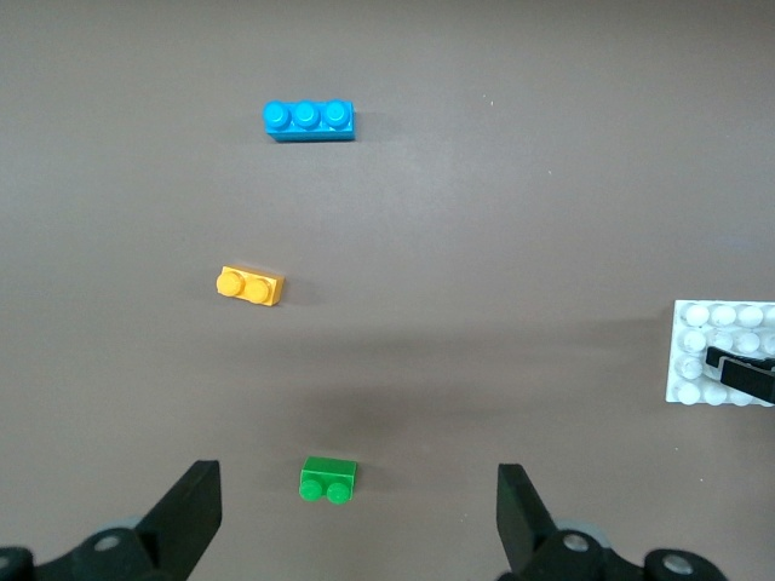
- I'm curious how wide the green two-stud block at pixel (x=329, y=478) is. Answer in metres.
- 0.064 metres
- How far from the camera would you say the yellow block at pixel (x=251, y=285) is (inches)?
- 20.3 inches
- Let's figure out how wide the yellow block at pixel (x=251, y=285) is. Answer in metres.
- 0.035 metres
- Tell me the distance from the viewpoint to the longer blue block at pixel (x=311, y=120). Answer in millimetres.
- 490 millimetres
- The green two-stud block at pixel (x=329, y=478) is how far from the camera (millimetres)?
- 547 millimetres
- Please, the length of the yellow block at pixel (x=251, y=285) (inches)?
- 2.8 inches
